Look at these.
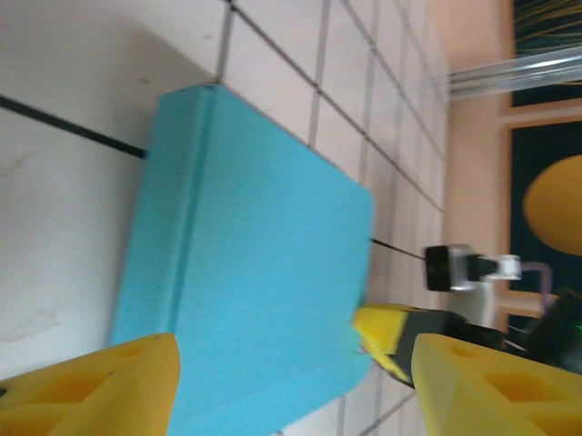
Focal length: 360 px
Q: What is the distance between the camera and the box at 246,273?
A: 16.4 centimetres.
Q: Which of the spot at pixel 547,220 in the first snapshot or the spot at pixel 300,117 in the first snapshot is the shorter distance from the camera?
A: The spot at pixel 300,117 in the first snapshot.
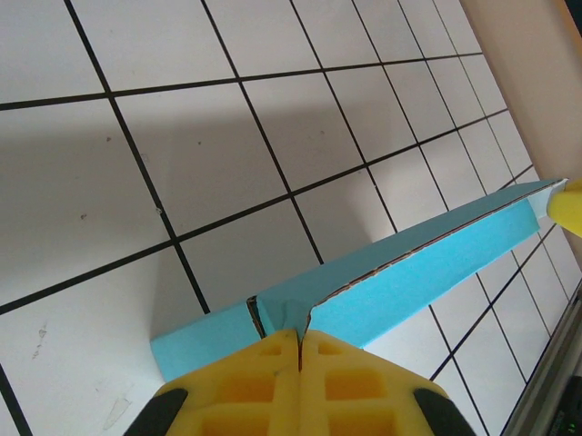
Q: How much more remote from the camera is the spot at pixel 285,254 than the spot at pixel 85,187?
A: 6.4 centimetres.
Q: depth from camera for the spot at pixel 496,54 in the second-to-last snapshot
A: 66.3 centimetres.
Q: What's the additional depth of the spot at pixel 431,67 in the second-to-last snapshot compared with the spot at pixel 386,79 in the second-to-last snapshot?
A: 18.2 centimetres.
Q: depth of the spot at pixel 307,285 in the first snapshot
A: 21.4 centimetres.
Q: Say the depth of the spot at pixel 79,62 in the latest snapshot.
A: 21.7 centimetres.
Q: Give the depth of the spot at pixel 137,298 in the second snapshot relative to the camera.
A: 20.3 centimetres.
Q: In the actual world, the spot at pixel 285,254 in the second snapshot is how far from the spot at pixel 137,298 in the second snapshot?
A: 10.6 centimetres.
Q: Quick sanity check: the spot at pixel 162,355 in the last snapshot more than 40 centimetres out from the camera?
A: Nope.
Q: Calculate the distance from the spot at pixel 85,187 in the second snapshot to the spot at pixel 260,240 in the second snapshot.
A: 11.5 centimetres.
